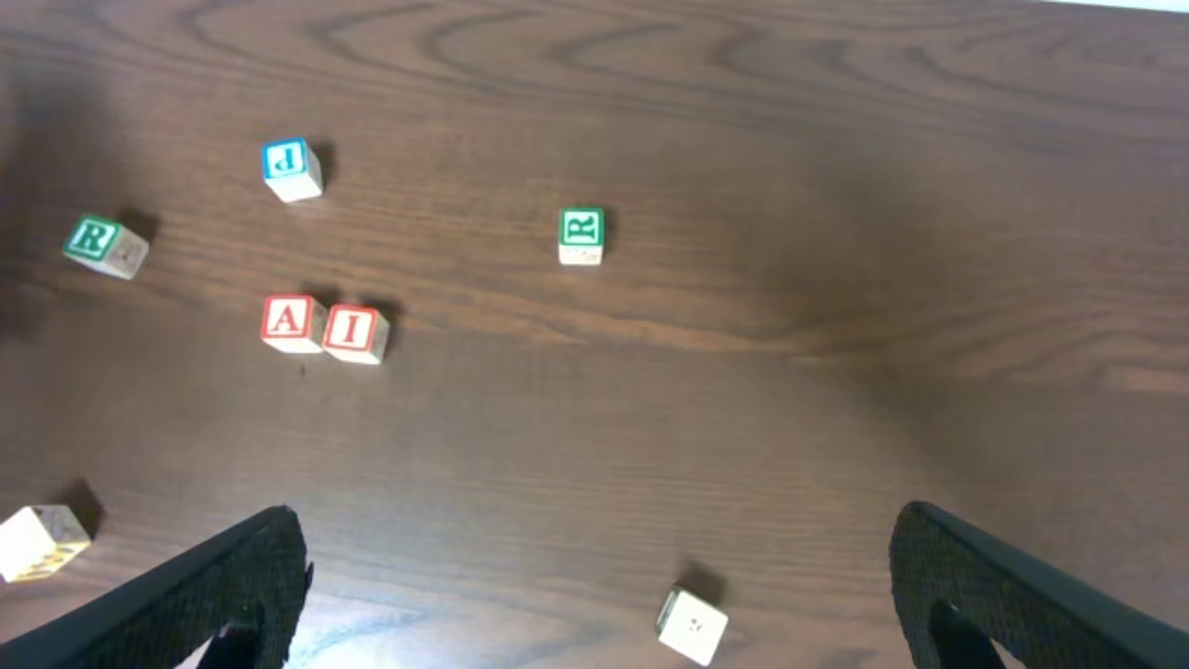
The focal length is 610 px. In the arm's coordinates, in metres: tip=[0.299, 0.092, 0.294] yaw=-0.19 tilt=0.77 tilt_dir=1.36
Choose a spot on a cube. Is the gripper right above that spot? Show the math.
Cube: at (288, 320)
Where the gripper would land: (580, 545)
Error right in the picture ≈ -0.191 m
Error up in the picture ≈ 0.135 m
Picture right, in the arm's axes = (cos(yaw), sin(yaw)) = (cos(-0.19), sin(-0.19)) = (0.982, -0.189)
Picture up, in the arm's axes = (-sin(yaw), cos(yaw)) = (0.189, 0.982)
Move = error right · picture right + error up · picture up = -0.191 · (0.982, -0.189) + 0.135 · (0.189, 0.982) = (-0.162, 0.169) m
Target = tip + move = (0.299, 0.092) + (-0.162, 0.169) = (0.137, 0.261) m
Distance to move = √((-0.162)² + 0.169²) = 0.234 m
Lined up (within 0.02 m)? 0.234 ≥ 0.02, so no
